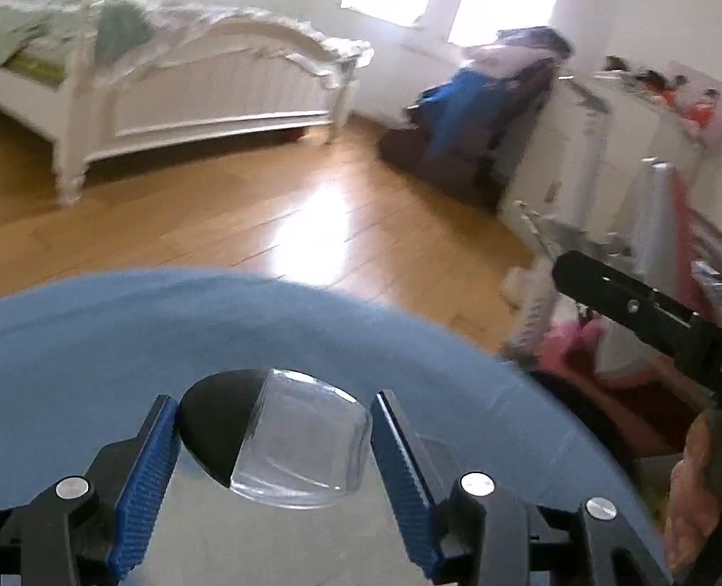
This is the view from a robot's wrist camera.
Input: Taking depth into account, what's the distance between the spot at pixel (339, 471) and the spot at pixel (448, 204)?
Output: 8.4 ft
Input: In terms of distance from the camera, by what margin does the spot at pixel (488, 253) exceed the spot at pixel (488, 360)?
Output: 6.0 ft
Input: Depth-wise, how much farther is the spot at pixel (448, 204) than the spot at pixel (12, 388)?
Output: 7.9 ft
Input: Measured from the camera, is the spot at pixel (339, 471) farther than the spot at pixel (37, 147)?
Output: no
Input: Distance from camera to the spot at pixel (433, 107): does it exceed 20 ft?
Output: no
